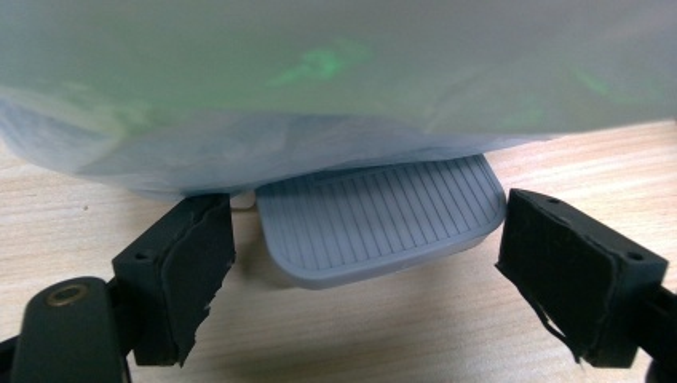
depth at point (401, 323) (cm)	11.4
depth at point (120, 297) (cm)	6.5
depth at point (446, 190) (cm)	10.0
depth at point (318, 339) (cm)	11.0
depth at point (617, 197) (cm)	14.4
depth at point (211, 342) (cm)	10.8
